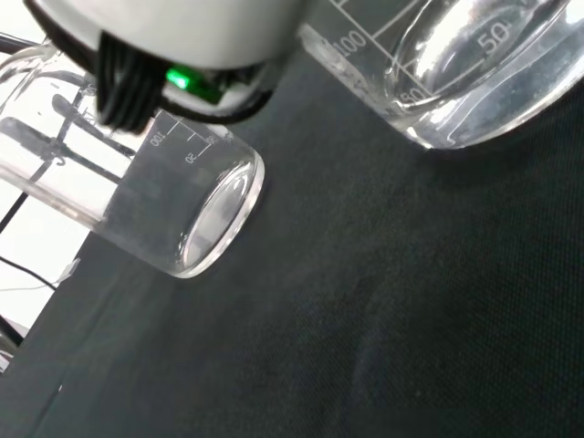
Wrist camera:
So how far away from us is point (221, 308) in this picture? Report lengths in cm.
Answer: I'd estimate 18.1 cm.
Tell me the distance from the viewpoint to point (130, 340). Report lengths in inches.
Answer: Depth: 9.4 in.
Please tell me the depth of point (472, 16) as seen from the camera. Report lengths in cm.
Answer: I'd estimate 9.9 cm.
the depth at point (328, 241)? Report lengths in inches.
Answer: It's 5.9 in away.
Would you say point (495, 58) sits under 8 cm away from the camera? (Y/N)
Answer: N
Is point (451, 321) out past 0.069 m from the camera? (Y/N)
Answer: Y
